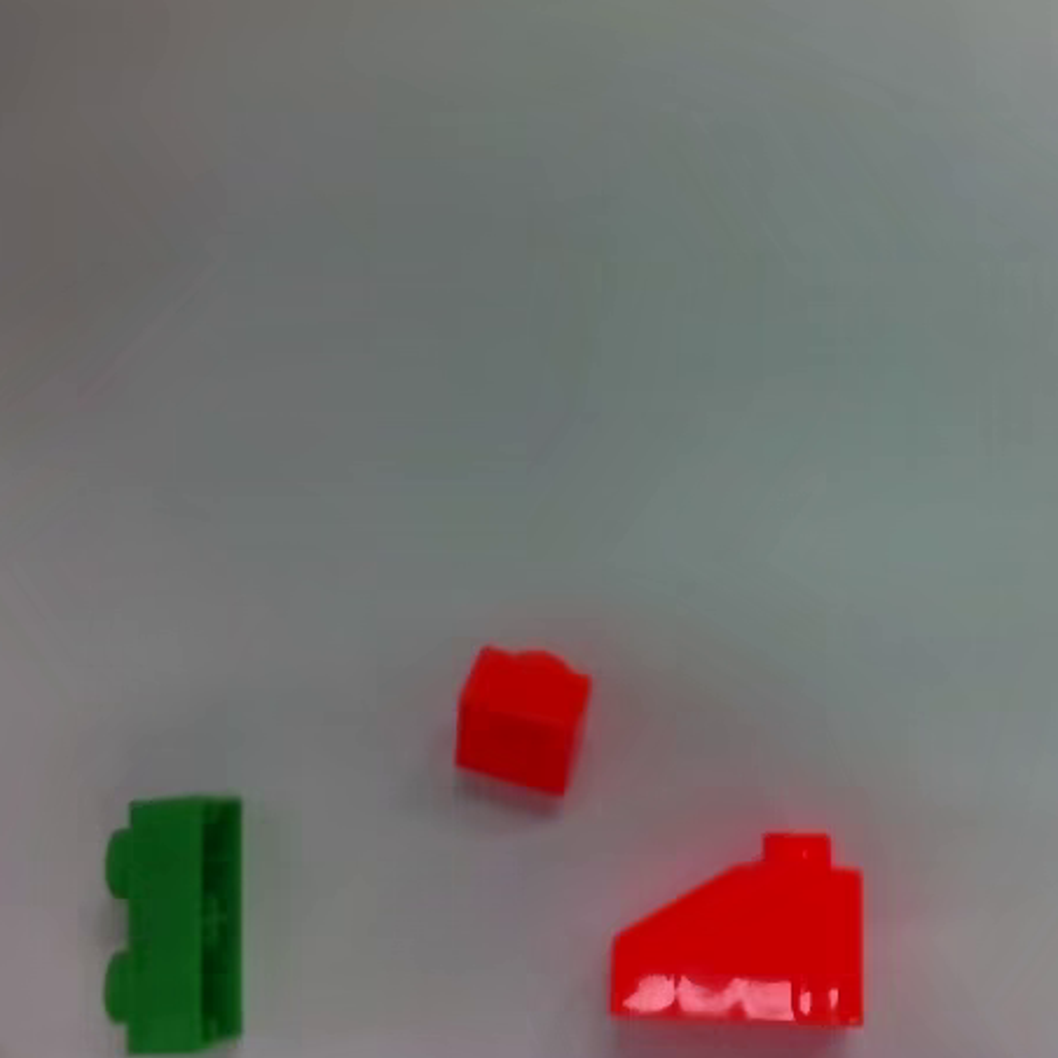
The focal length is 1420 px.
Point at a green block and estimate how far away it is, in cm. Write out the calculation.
Position in the image: (179, 921)
Edge pixels: (127, 925), (242, 925)
Size in pixels = 242 - 127 = 115 px
Real size ≈ 1.5 cm
Distance from the camera = focal length × real size / size in pixels = 1420 × 1.5 / 115 = 18.5 cm
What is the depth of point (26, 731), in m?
0.200
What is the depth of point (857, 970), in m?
0.177
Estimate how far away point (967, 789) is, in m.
0.195
